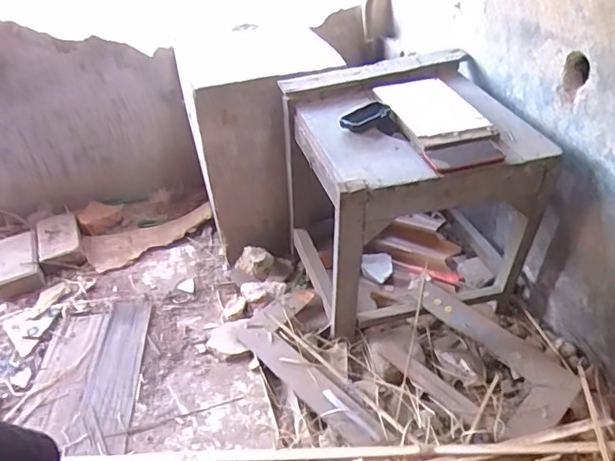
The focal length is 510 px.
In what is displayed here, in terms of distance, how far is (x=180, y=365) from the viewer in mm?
1124

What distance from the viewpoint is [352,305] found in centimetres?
112.9

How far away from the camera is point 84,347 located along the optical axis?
117.6 centimetres

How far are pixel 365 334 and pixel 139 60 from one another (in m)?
1.033

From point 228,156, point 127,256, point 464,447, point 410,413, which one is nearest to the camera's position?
point 464,447

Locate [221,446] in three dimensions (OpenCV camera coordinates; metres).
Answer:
(-0.161, 0.404, 0.962)

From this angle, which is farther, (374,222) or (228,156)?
(228,156)

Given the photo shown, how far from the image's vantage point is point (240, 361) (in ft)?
3.630

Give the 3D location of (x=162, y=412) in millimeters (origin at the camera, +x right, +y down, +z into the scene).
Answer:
(-290, 365, 1026)

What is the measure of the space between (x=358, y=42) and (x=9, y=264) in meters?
1.160

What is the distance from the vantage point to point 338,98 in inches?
44.42

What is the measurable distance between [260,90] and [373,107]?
27.6 centimetres

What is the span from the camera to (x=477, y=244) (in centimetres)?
136.3

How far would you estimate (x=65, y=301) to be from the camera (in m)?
1.292

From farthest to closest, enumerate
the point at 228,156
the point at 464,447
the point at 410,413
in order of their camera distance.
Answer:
the point at 228,156
the point at 410,413
the point at 464,447

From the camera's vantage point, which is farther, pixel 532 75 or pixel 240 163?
pixel 240 163

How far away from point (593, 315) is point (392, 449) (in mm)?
499

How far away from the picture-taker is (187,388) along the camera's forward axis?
1.072 m

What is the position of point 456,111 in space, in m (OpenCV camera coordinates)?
(0.301, -0.239, 1.036)

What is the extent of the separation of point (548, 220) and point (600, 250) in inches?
5.54

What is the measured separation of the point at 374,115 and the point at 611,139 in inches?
16.53

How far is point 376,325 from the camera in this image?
115.4 cm

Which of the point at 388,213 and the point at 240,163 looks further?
the point at 240,163
